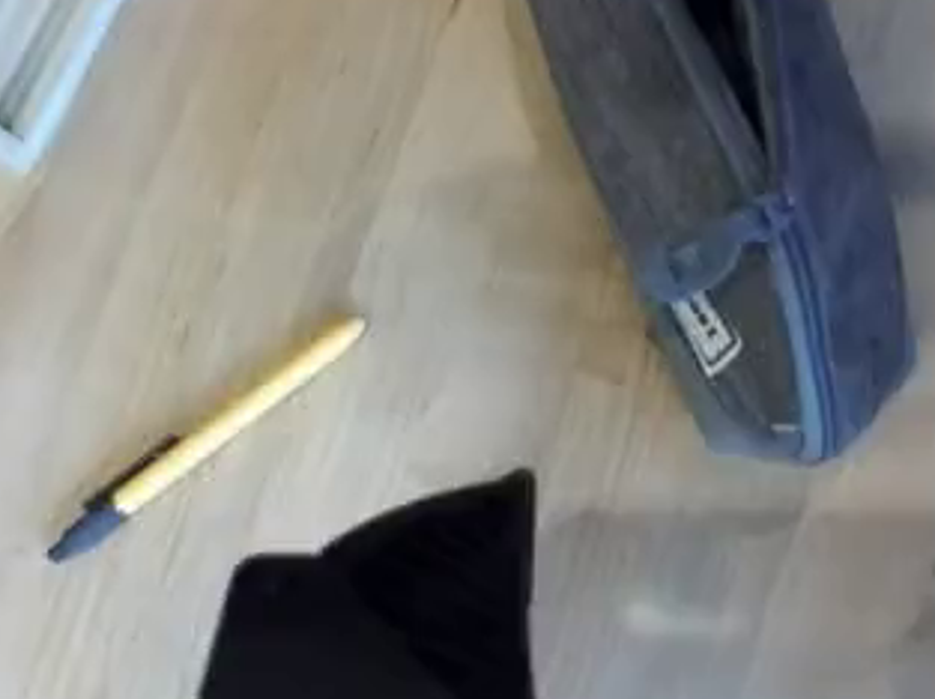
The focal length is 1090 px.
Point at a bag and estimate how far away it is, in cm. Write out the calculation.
Pixel: (745, 192)
Edge pixels: (604, 207), (868, 121)
Size in pixels = √((868 - 604)² + (207 - 121)²) = 278 px
Real size ≈ 8.4 cm
Distance = focal length × real size / size in pixels = 1090 × 8.4 / 278 = 32.9 cm
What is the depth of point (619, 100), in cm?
33.2
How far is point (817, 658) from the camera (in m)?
0.366
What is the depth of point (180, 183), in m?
0.431
